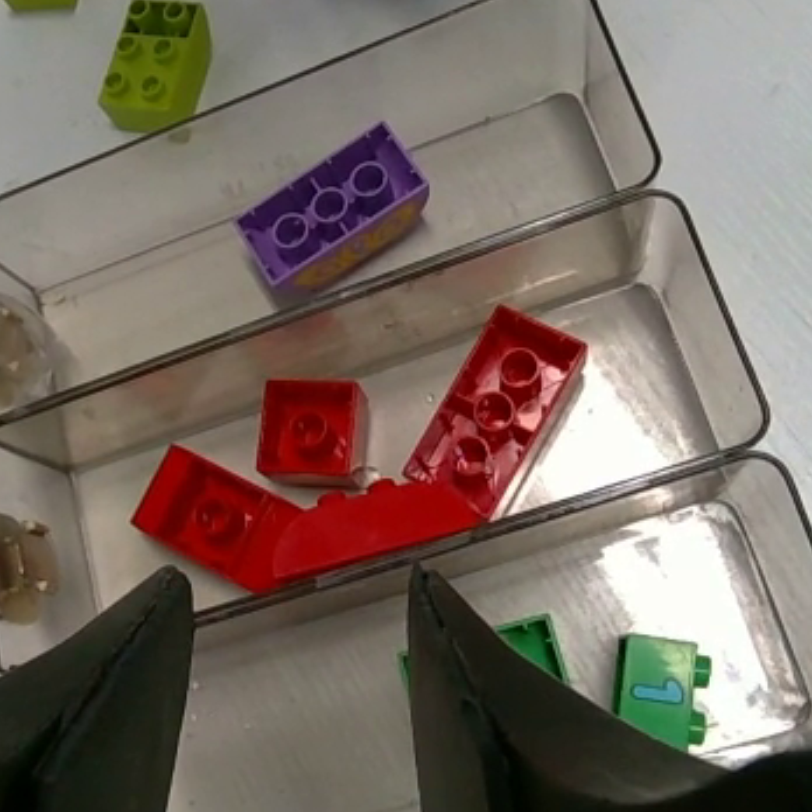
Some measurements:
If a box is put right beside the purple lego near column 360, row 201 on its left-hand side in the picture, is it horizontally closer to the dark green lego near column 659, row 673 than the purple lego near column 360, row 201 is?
no
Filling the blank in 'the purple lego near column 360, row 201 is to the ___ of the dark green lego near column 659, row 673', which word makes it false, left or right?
right
